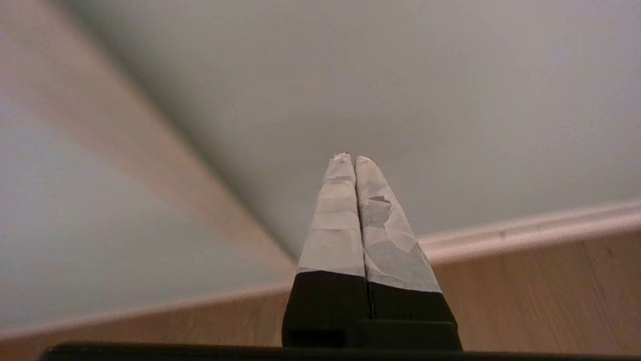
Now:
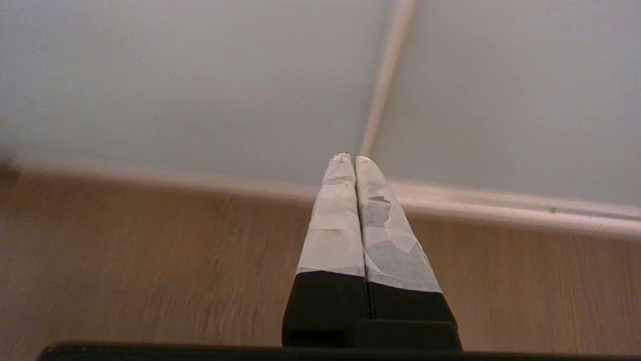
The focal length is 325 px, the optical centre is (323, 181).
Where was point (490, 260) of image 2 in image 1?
[459, 298]
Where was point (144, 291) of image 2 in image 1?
out of view
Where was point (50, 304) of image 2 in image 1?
out of view
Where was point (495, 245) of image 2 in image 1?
[459, 280]
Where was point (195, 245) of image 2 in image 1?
out of view
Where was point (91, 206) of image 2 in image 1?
out of view
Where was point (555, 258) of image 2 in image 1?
[520, 276]
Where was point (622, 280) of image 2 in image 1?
[588, 280]
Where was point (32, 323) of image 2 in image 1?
out of view
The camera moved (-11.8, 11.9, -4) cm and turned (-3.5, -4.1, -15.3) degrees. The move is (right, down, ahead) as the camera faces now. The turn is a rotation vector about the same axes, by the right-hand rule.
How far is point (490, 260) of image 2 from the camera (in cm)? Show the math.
In image 1: (459, 298)
Lens distortion: small
Corrected for the turn = (459, 298) rotated by (3.5, 4.1, 15.3) degrees = (450, 314)
Disparity in y = 314 − 260 = 54 px
Pixels from centre = 314 − 181 = 133 px
Depth = (focal length × move down − pixels from centre × move ahead) / disparity = (325 × 11.9 − 133 × (-4)) / 54 = (3867.5 − (-532)) / 54 = 4399.5 / 54 = 81.5 cm
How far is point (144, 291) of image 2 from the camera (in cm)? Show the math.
In image 1: out of view, so can't triangulate
Depth by eye ≈ 76.3 cm
